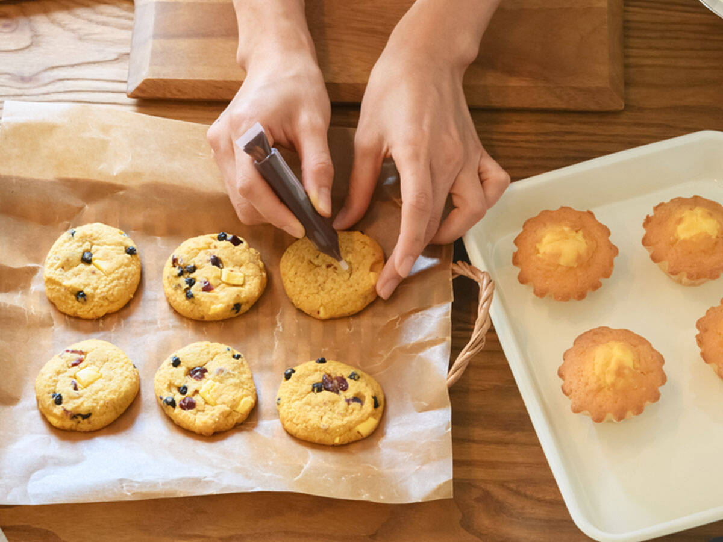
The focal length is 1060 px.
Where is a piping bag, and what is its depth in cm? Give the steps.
Pixel: (290, 191)
Opposite edges: (247, 130), (347, 268)
Size in pixels = sqrt((347 - 247)**2 + (268 - 130)**2) = 170 px
Actual size ~ 11.1 cm
Depth = focal length * actual size / size in pixels = 1060 * 11.1 / 170 = 69.2 cm
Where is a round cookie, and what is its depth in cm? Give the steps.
Pixel: (329, 402)
Opposite edges: (276, 397), (383, 408)
Size in pixels = sqrt((383 - 276)**2 + (408 - 397)**2) = 108 px
Actual size ~ 7.3 cm
Depth = focal length * actual size / size in pixels = 1060 * 7.3 / 108 = 71.6 cm
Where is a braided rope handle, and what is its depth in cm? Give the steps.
Pixel: (478, 322)
Opposite edges: (451, 386), (478, 270)
Size in pixels = sqrt((478 - 451)**2 + (386 - 270)**2) = 119 px
Actual size ~ 8.0 cm
Depth = focal length * actual size / size in pixels = 1060 * 8.0 / 119 = 71.3 cm
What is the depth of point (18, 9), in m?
0.875
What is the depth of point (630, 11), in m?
0.872
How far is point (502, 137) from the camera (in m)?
0.824
